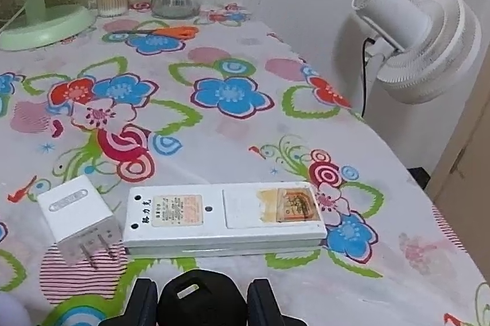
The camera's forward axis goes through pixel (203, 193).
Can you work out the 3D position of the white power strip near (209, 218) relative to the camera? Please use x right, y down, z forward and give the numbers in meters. (0.004, 0.010, 0.202)
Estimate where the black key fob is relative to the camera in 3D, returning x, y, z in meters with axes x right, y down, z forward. (0.001, 0.038, 0.117)
